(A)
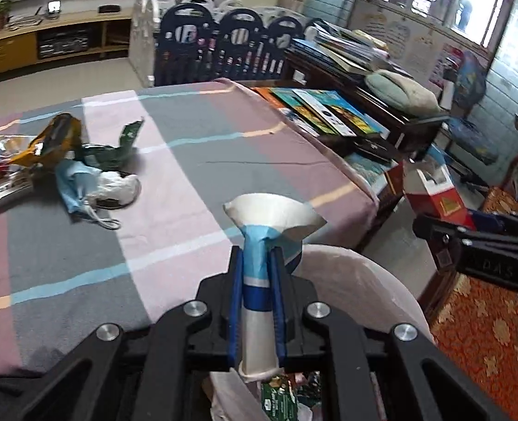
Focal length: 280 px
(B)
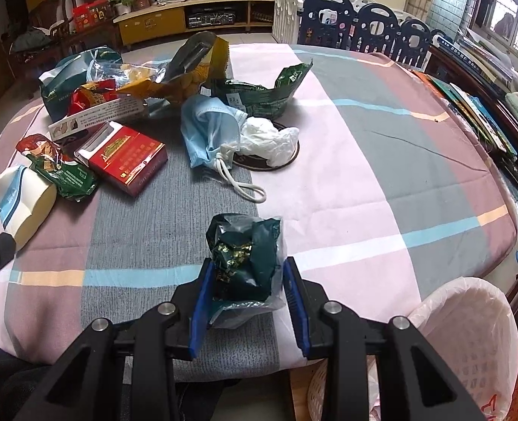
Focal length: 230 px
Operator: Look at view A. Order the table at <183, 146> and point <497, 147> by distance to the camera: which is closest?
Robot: the table at <183, 146>
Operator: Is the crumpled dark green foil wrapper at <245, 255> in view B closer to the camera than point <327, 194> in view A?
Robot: yes
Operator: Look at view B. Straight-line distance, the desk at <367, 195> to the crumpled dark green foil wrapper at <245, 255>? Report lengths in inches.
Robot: 6.1 inches
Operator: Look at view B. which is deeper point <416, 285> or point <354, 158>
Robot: point <354, 158>
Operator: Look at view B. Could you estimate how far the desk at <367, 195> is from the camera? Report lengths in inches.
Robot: 8.2 inches
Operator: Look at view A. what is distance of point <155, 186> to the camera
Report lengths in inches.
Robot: 15.3 inches
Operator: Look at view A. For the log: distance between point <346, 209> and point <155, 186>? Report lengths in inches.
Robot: 12.0 inches
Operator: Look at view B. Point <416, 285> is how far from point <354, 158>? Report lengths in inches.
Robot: 5.7 inches
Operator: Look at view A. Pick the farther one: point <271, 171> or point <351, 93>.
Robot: point <351, 93>
